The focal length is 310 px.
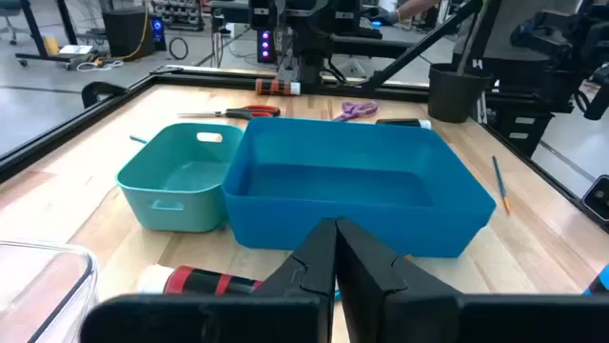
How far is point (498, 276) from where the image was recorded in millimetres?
294

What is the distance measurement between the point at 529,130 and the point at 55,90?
3828mm

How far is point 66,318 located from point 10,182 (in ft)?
0.791

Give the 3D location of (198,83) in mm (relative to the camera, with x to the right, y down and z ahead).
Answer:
(-257, -216, 727)

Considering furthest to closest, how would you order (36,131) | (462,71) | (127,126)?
1. (36,131)
2. (462,71)
3. (127,126)

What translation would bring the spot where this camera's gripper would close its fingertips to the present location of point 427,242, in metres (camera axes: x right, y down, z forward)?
(0.106, 0.046, 0.185)

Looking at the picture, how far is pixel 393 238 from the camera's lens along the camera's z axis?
11.45 inches

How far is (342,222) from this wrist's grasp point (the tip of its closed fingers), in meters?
0.010

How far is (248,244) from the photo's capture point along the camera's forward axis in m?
0.302

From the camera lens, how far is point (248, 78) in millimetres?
769

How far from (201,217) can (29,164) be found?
11.29 inches

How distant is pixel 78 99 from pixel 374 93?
3.175 m

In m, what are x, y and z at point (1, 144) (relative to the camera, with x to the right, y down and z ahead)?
(-2.098, -0.207, 2.095)

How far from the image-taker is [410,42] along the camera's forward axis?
1.120 metres

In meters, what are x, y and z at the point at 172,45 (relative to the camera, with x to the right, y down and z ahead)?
(-2.066, -1.987, 4.704)

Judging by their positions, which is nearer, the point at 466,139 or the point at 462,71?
the point at 466,139

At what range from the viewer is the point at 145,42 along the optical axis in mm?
4233

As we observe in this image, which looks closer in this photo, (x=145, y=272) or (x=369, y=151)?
(x=145, y=272)

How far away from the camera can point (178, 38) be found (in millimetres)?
4612

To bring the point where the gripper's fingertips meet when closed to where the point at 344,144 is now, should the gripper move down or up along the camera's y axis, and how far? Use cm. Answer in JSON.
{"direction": "up", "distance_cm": 6.1}

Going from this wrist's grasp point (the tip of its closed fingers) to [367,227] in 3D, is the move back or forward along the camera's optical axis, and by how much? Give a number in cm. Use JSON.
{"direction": "forward", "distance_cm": 17.2}

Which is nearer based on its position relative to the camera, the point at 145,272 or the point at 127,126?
the point at 145,272

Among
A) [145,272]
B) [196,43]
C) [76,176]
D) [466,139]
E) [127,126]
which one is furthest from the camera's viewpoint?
[196,43]

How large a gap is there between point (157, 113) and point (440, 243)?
0.526 metres

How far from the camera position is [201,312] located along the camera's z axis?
0.114 ft

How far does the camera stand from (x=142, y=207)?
0.950ft

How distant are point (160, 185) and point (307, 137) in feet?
0.649
